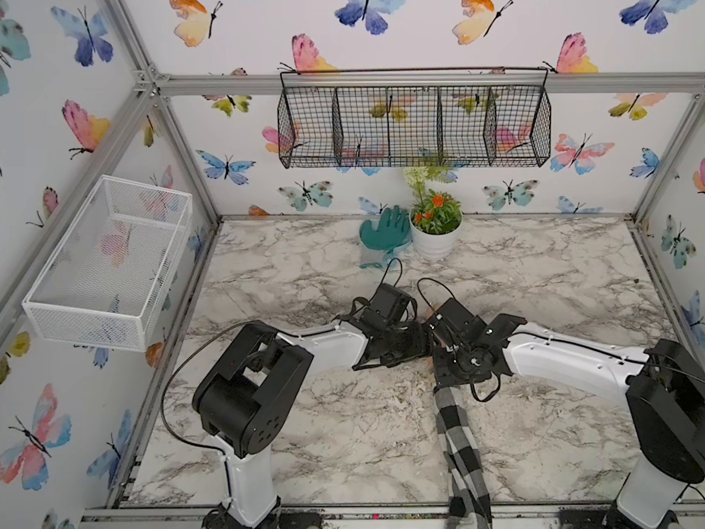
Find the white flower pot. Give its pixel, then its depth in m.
(429, 245), 1.090 m
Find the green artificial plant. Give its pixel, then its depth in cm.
(435, 212), 100.1 cm
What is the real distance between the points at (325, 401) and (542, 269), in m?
0.611
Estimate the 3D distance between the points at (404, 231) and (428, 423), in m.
0.495
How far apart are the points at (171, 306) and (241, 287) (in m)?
0.171
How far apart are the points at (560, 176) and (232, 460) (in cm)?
99.3
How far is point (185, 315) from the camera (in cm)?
110.2
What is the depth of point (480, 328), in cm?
70.6
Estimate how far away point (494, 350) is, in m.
0.620
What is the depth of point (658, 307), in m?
1.051
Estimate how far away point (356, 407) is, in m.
0.903
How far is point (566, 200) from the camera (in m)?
1.243
